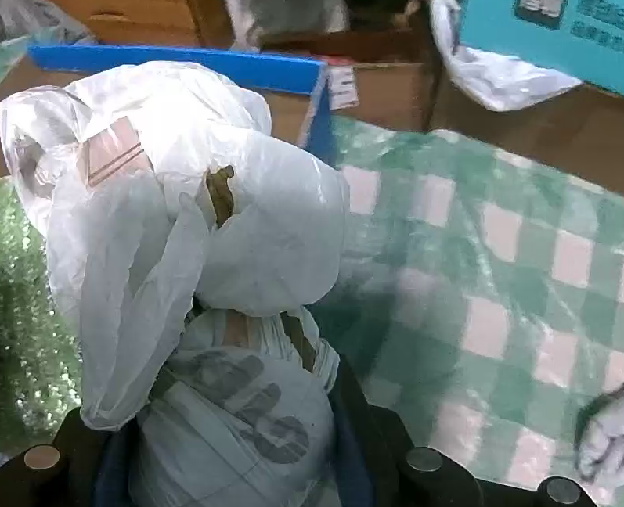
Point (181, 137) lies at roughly 94 mm from the camera.
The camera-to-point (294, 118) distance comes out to 284 mm.
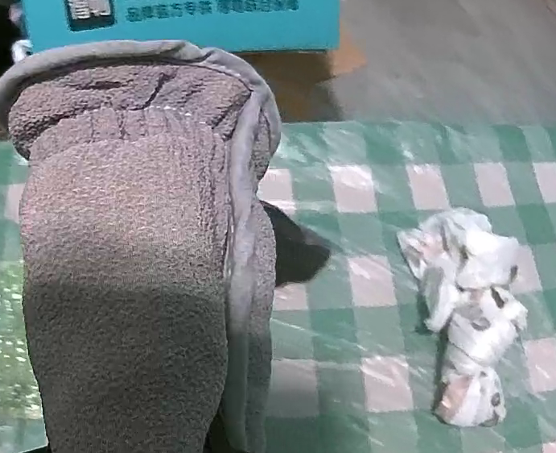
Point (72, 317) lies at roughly 92 mm from the camera.
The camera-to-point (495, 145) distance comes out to 380 mm.
